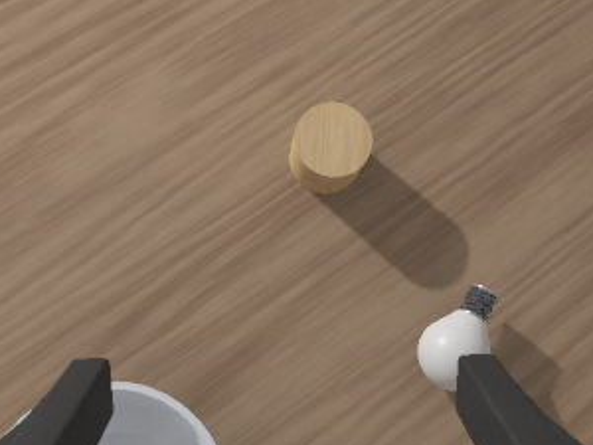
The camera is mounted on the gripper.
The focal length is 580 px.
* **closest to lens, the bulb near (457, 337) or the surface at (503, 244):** The bulb near (457, 337)
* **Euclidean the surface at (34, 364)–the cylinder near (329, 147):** 16.5 centimeters
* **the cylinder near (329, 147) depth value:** 26.0 centimeters
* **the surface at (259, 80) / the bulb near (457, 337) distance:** 15.7 centimeters
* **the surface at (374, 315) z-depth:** 27.9 centimeters
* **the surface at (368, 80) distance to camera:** 30.1 centimeters
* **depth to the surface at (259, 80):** 29.6 centimeters
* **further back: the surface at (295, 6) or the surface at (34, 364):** The surface at (295, 6)
